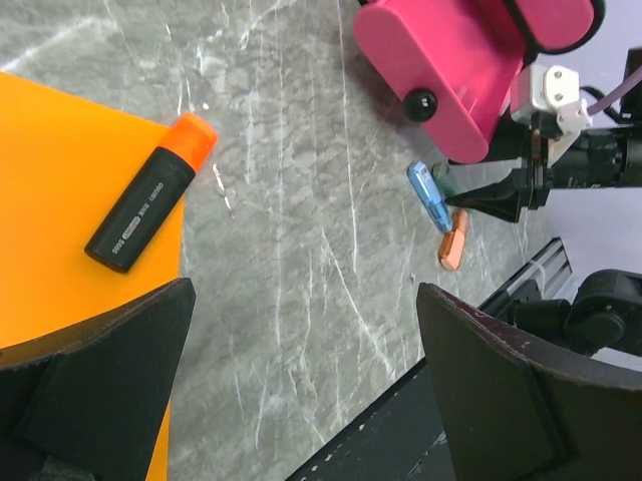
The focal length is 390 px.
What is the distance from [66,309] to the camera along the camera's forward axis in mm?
192

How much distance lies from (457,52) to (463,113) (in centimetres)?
11.0

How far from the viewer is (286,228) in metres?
0.297

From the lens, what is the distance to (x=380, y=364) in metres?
0.335

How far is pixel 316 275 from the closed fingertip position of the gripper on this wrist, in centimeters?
15.9

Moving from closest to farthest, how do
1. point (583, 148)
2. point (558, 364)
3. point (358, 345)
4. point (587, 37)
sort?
point (558, 364) < point (358, 345) < point (583, 148) < point (587, 37)

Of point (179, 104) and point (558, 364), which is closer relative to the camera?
point (558, 364)

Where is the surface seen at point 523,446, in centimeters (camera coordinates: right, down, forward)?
(3.8, 3.8, 7.2)

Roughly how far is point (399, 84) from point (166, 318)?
0.297m

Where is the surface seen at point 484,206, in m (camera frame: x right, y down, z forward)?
(0.182, -0.040, 0.434)

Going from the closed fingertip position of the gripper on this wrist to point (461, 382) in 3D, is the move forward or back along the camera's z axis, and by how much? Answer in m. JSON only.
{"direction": "back", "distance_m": 0.048}

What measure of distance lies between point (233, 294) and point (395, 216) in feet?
0.648

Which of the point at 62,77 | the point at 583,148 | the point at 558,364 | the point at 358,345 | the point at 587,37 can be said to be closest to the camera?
the point at 558,364

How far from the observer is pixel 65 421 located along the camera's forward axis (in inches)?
2.98

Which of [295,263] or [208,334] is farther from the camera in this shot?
[295,263]

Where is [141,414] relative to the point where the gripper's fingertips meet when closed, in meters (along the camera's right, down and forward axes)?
(-0.043, 0.030, -0.042)

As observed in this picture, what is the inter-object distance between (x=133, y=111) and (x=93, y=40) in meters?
0.045

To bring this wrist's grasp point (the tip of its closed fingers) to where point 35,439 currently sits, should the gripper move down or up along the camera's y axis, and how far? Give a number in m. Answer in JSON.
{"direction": "down", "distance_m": 0.017}

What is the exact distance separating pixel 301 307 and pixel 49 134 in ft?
0.614

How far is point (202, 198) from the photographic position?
0.839ft

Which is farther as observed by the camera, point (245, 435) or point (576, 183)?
point (576, 183)

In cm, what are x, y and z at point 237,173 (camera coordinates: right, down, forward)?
(-5.8, -4.9, 27.8)

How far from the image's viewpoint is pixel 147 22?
0.255m

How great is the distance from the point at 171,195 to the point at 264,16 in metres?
0.196

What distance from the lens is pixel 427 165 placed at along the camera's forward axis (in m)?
0.452

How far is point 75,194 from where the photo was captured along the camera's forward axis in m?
0.206

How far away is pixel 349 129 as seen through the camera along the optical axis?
1.215 ft
